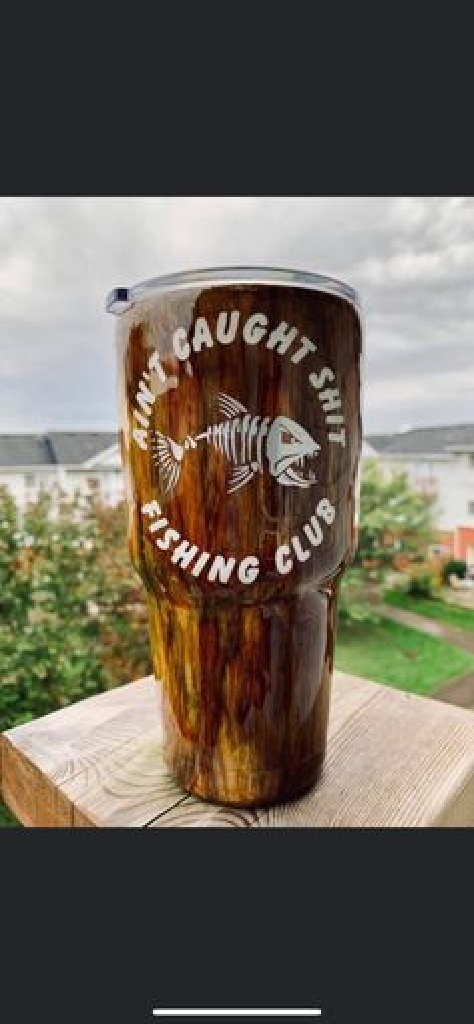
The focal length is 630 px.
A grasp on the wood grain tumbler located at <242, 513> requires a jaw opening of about 9 cm.
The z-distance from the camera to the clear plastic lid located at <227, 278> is 24 cm.
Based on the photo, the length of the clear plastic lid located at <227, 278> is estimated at 9 cm.
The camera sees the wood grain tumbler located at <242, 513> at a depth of 25 cm.
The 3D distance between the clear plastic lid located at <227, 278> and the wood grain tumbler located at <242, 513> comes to 9 cm.
